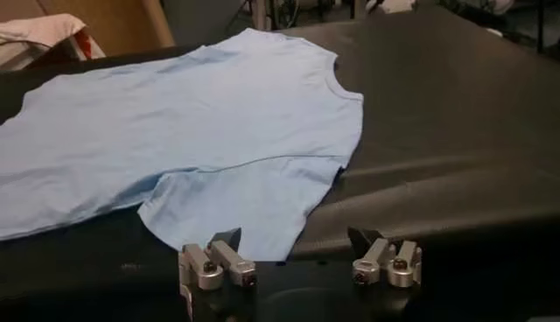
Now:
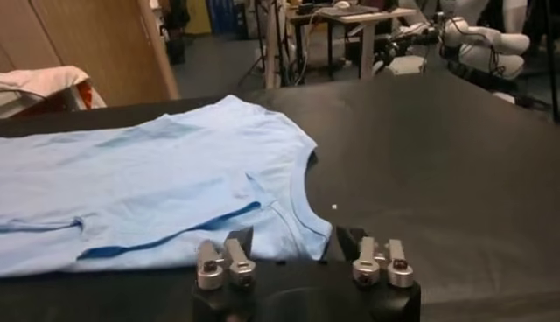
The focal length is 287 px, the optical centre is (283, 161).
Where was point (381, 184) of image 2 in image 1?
[390, 101]
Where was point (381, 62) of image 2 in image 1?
[374, 1]
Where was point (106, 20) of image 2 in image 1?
out of view
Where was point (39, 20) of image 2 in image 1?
out of view
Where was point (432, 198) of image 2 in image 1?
[428, 108]
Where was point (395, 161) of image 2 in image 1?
[399, 85]
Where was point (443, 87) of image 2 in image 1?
[437, 23]
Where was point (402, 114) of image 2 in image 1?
[403, 48]
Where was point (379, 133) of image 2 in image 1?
[384, 64]
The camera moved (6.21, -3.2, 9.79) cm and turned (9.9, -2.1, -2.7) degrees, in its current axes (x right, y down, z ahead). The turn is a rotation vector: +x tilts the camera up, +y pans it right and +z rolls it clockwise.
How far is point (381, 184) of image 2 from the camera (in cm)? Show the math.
Same point in image 1: (390, 101)
Lens distortion: small
With the camera's turn undone = (390, 101) rotated by (-9.9, 2.1, 2.7) degrees = (402, 156)
Shift in y = 156 - 184 = -28 px
Pixels from centre = 156 - 161 = -5 px
Depth = (focal length * move down - pixels from centre * move ahead) / shift = (287 * (-3.2) - (-5) * 9.79) / (-28) = (-918.4 - (-48.95)) / (-28) = -869.45 / (-28) = 31.1 cm
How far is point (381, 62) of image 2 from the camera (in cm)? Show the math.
Same point in image 1: (374, 1)
Lens distortion: small
With the camera's turn undone = (374, 1) rotated by (-9.9, 2.1, 2.7) degrees = (384, 64)
Shift in x = 384 - 381 = 3 px, too small to triangulate
Depth ~ 189.6 cm
